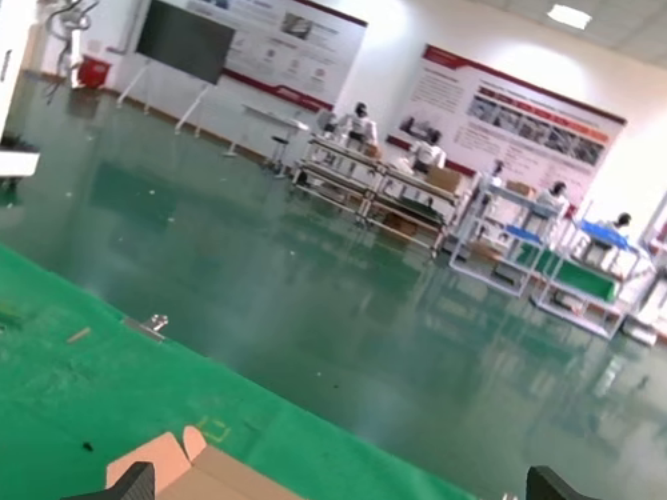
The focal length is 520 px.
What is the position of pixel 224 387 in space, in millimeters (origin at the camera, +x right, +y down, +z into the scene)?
(-158, 199, 750)

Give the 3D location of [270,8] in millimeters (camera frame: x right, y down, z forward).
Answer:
(-786, -2980, 6416)

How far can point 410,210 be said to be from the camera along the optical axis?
5.804 meters

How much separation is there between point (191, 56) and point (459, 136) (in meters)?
3.450

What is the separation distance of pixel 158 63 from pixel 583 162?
5.286 meters

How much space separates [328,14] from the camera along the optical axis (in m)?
6.317

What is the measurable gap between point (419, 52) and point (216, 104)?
2564 mm

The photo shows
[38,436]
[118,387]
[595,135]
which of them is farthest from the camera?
[595,135]

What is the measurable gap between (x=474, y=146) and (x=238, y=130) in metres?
2.879

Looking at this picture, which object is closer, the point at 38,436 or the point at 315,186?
the point at 38,436

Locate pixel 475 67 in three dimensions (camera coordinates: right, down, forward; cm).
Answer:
(162.9, -210.4, 609.0)

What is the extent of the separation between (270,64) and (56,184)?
146.49 inches

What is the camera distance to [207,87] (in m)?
6.548

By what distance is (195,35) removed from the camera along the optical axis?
21.209 ft

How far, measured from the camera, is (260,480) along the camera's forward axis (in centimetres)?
59.2

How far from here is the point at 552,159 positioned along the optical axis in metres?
6.006

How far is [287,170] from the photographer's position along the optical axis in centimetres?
639.7

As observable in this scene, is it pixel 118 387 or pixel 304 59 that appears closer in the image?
pixel 118 387

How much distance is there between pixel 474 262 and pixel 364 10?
325.5cm

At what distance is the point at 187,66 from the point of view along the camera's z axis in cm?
651.1

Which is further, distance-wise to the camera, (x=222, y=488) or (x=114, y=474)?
(x=222, y=488)

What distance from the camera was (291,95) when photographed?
21.181 feet

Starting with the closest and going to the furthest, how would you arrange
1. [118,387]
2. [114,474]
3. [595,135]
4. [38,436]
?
1. [114,474]
2. [38,436]
3. [118,387]
4. [595,135]
